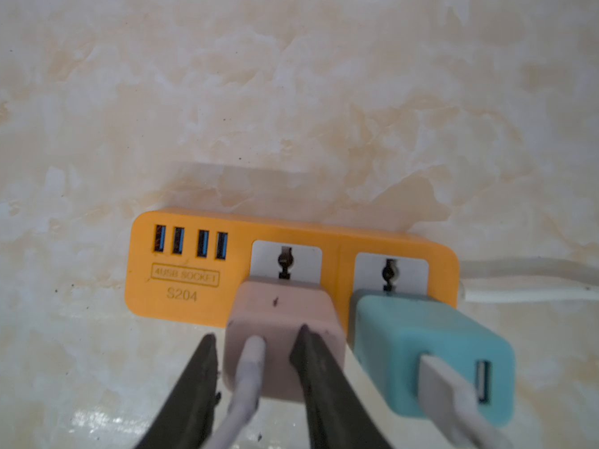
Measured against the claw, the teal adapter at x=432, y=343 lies right.
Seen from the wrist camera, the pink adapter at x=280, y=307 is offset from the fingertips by 0.006 meters to the right.
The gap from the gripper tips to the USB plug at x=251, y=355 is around 0.009 meters.
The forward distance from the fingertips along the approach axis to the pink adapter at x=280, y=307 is 0.016 meters.
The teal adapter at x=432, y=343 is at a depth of 0.101 meters.
